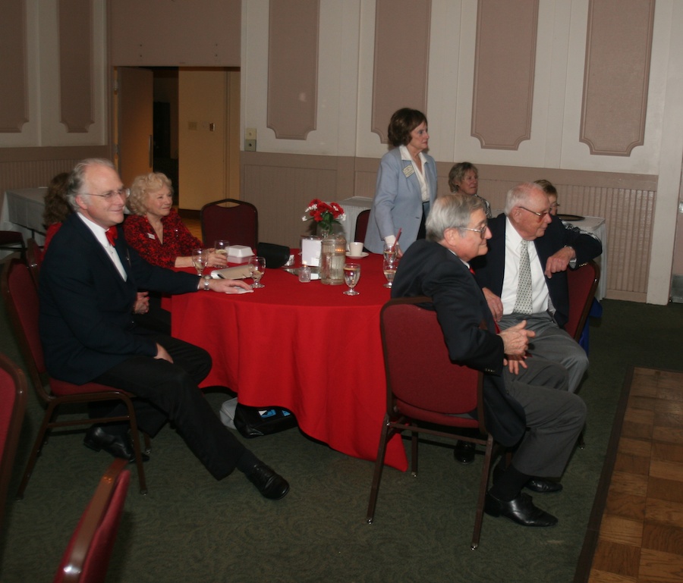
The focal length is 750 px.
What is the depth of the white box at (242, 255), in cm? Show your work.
Edges: (226, 254), (254, 254)
Physical span ~ 13.6 cm
Span in the image = 254 - 226 = 28 px
Depth = focal length * physical span / span in the image = 750 * 13.6 / 28 = 364.3 cm
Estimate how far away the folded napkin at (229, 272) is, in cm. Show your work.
Edges: (211, 277), (253, 269)
Physical span ~ 19.5 cm
Span in the image = sqrt((253 - 211)**2 + (277 - 269)**2) = 43 px
Depth = focal length * physical span / span in the image = 750 * 19.5 / 43 = 340.1 cm
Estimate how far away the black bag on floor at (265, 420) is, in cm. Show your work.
Edges: (233, 420), (297, 425)
Physical span ~ 30.3 cm
Span in the image = sqrt((297 - 233)**2 + (425 - 420)**2) = 64 px
Depth = focal length * physical span / span in the image = 750 * 30.3 / 64 = 355.1 cm
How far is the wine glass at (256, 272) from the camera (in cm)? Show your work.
Edges: (257, 256), (257, 288)
Physical span ~ 14.6 cm
Span in the image = 288 - 256 = 32 px
Depth = focal length * physical span / span in the image = 750 * 14.6 / 32 = 342.2 cm
